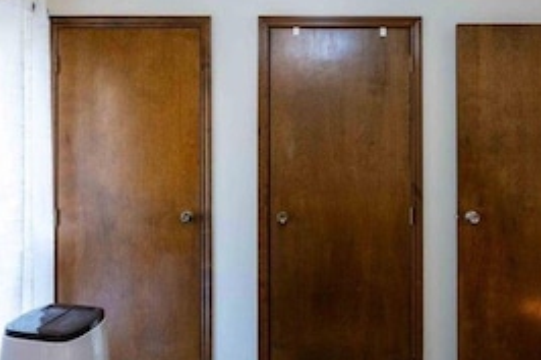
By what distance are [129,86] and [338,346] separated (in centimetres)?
173

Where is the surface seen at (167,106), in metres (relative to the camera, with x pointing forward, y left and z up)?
(2.95, 0.51, 0.38)

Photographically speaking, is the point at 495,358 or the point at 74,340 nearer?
the point at 74,340

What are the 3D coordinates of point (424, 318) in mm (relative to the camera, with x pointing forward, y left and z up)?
(2871, -810, -717)

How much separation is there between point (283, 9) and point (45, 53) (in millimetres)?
1223

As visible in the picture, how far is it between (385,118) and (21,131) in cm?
176

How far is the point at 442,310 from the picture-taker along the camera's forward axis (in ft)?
9.42

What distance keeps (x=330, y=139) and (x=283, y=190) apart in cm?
36

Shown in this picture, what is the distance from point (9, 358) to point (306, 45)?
190 cm

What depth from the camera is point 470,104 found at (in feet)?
8.92

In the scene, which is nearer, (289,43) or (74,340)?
(74,340)

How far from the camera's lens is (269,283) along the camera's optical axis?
2.93 meters

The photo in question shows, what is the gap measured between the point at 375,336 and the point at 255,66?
1.53 metres

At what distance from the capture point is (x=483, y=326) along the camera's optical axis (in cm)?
274

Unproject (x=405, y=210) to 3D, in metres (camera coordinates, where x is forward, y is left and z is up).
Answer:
(2.87, -0.72, -0.16)

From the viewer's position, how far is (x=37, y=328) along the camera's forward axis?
2110 mm

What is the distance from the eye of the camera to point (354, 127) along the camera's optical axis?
2.88 metres

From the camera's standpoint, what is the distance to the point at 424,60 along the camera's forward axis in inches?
112

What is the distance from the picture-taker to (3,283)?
262 centimetres

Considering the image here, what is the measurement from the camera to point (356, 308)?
289 centimetres
